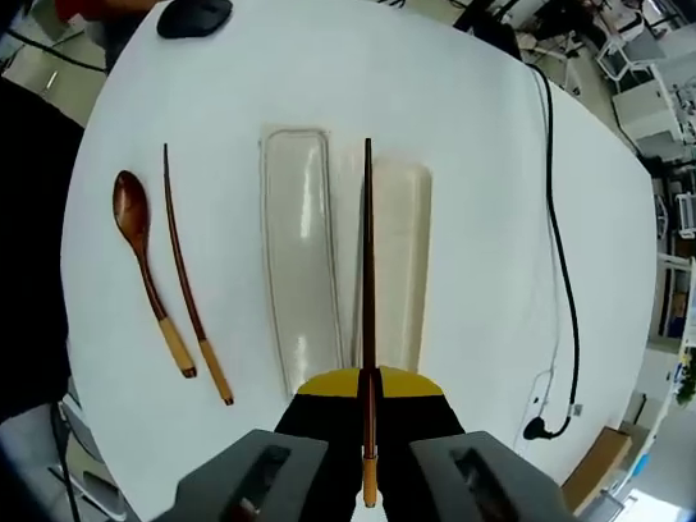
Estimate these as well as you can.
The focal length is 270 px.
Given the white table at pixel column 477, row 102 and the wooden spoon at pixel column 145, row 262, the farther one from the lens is the white table.
